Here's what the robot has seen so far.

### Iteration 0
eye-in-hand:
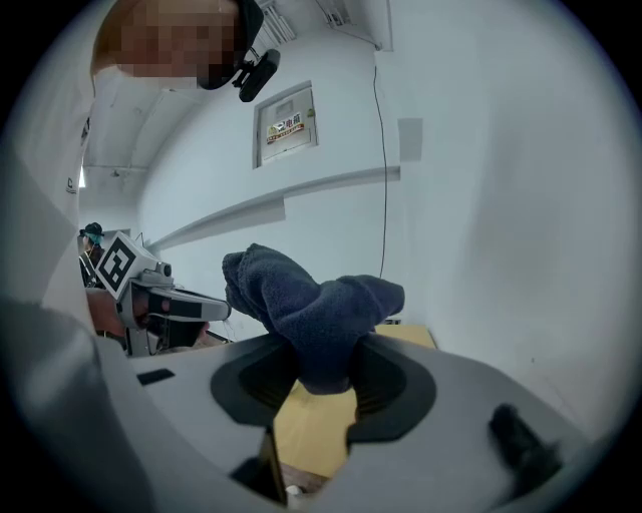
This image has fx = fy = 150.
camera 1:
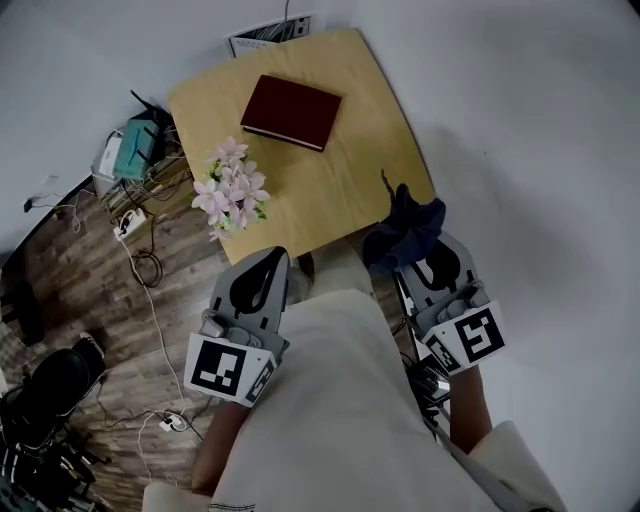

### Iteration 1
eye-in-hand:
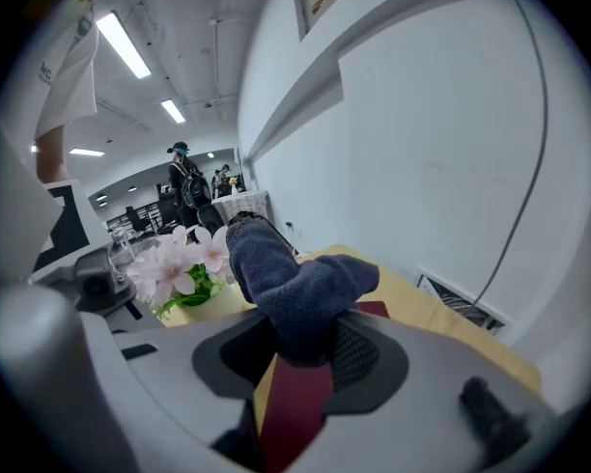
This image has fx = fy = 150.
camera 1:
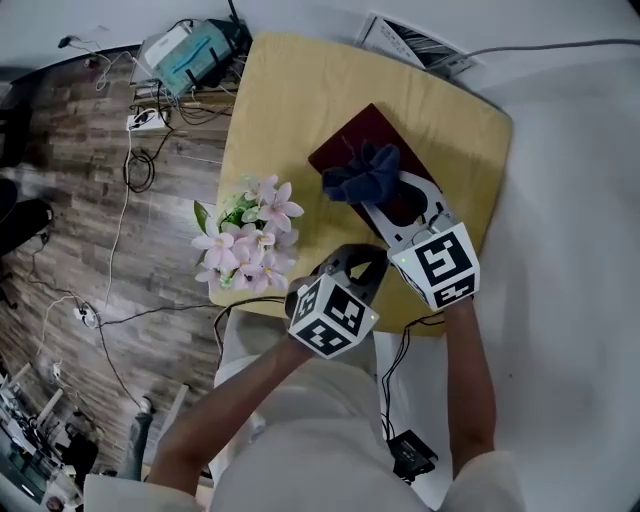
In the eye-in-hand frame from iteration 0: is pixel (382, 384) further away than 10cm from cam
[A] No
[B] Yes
[A] No

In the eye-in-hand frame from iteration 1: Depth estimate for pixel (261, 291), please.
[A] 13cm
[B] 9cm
[B] 9cm

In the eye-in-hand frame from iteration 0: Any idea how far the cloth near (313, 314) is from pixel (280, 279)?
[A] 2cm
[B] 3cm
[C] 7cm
[B] 3cm

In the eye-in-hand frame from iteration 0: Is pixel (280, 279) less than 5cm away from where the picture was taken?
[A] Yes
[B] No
[B] No

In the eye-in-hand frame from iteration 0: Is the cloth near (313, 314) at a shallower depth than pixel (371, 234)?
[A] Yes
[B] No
[A] Yes

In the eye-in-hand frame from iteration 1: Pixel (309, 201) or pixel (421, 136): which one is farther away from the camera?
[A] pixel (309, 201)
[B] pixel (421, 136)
[A] pixel (309, 201)

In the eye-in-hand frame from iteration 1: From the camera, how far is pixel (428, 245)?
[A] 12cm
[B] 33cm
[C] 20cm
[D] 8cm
[B] 33cm

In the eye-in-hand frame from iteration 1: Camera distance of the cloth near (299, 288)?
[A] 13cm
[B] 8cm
[B] 8cm

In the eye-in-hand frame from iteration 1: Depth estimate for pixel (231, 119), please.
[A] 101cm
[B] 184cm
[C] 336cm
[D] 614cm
[C] 336cm

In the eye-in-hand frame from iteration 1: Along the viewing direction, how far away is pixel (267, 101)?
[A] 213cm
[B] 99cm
[B] 99cm

